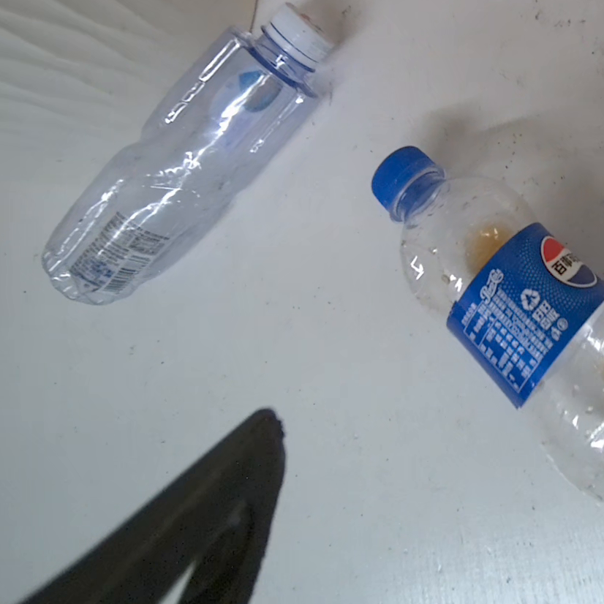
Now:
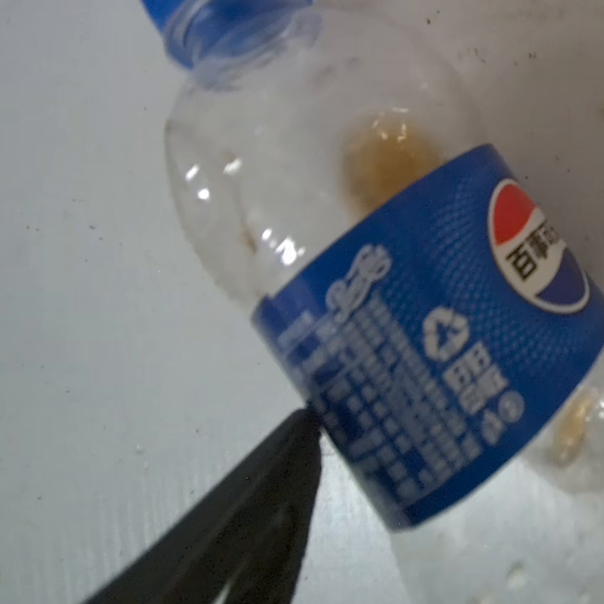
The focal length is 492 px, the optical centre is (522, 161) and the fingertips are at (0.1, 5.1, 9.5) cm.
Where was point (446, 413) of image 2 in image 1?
[536, 331]
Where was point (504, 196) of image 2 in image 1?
[547, 242]
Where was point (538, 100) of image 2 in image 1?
[567, 201]
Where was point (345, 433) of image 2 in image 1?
[495, 355]
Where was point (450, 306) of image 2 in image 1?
[530, 287]
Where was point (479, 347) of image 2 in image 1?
[545, 302]
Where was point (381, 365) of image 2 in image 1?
[506, 317]
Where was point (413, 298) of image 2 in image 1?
[514, 287]
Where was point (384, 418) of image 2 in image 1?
[511, 341]
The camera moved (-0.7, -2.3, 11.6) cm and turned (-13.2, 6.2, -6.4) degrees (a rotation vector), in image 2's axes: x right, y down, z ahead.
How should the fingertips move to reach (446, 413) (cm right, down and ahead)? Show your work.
In image 1: (536, 331)
Lens distortion: small
Without the rotation = (536, 331) rotated by (13.2, -6.2, 6.4) degrees = (471, 210)
Parallax in y = 210 - 413 = -203 px
Pixels from centre = 210 - 161 = 49 px
Depth = (focal length · move down - pixels from centre · move ahead) / parallax = (492 · (-2.3) - 49 · 11.6) / (-203) = (-1131.6 - 568.4) / (-203) = -1700 / (-203) = 8.4 cm
Right of the camera ≈ -1.3 cm
Down from the camera ≈ 4.0 cm
From the fingertips = (right, down, depth) - fingertips = (-1.3, 4.0, 8.4) - (0.1, 5.1, 9.5) = (-1.4, -1.1, -1.1) cm
Is that point where the fingertips would close? maybe
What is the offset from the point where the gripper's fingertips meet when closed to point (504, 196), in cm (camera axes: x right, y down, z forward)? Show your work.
In image 1: (547, 242)
Lens distortion: small, but non-square pixels can throw off triangulation
Depth ≈ 9.0 cm
Right of the camera = (x - centre x) · depth / focal length = (504 - 522) · 9.0 / 492 = -0.3 cm
Down from the camera = (y - centre y) · depth / focal length = (196 - 161) · 9.0 / 492 = 0.6 cm
From the fingertips = (right, down, depth) - fingertips = (-0.3, 0.6, 9.0) - (0.1, 5.1, 9.5) = (-0.4, -4.5, -0.5) cm
Is that point where the fingertips would close? no
